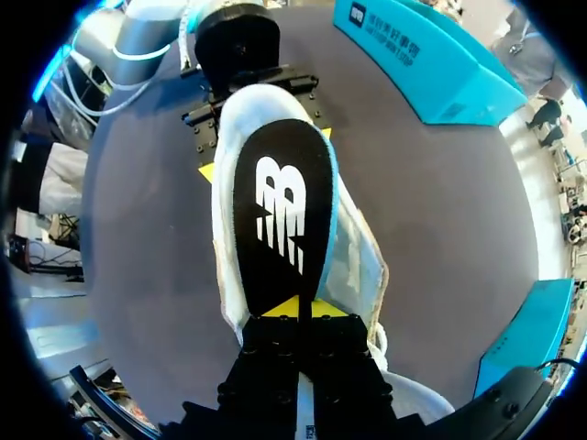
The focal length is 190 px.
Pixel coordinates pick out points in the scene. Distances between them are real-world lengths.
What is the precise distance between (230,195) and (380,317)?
0.604ft

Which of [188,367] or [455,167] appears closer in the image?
[188,367]

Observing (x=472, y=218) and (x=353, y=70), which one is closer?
(x=472, y=218)

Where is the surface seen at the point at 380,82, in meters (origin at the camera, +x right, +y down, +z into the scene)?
(0.119, -0.232, 0.232)

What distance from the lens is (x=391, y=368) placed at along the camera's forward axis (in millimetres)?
168

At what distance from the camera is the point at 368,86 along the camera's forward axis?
0.228 m

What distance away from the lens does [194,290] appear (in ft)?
0.572

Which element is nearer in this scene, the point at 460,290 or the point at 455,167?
the point at 460,290

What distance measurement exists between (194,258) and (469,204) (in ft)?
1.188

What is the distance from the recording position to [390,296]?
0.183 m

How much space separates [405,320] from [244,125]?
236 millimetres

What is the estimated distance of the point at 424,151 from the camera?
0.214 meters

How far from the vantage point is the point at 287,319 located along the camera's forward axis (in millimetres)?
85

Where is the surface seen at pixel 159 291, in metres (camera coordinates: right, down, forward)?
(-0.175, 0.079, 0.170)

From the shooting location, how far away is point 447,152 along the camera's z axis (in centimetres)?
21.7

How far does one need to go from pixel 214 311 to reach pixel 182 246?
7.8cm

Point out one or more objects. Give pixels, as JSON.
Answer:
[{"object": "shoe", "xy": [359, 269]}, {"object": "insole", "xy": [280, 211]}]

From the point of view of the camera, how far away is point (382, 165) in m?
0.206
